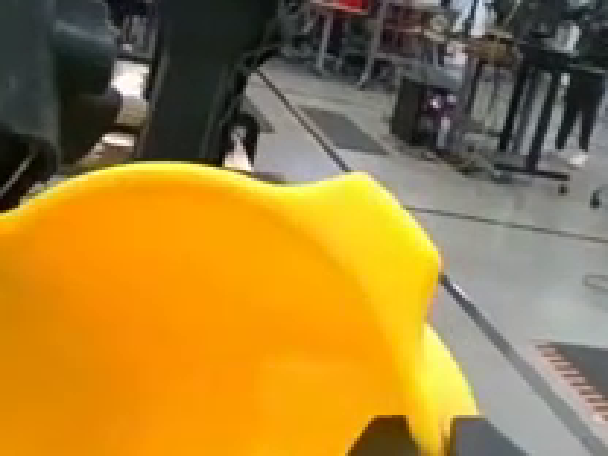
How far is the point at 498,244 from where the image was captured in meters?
5.127

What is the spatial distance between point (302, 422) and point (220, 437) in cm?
1.3

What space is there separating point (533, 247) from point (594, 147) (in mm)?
1001

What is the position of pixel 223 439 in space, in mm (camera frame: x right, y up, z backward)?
(-11, -29, -129)

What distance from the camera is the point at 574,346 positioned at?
12.899 ft

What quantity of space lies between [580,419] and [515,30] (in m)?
3.195

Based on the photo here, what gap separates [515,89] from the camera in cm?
583.1

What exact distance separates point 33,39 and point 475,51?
5860 millimetres

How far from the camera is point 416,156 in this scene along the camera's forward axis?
6.044 m

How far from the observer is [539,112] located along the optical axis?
582.4cm

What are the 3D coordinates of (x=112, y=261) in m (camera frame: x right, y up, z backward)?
(-0.024, -0.005, -0.124)

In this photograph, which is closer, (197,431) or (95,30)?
(197,431)

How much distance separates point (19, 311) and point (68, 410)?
0.016 meters

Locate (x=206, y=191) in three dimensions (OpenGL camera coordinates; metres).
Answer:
(-0.012, 0.004, -0.115)

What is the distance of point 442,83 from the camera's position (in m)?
5.873

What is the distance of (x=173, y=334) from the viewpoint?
0.128 metres

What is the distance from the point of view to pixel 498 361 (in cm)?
355.9

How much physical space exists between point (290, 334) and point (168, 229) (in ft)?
0.067

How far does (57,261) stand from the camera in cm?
12.4
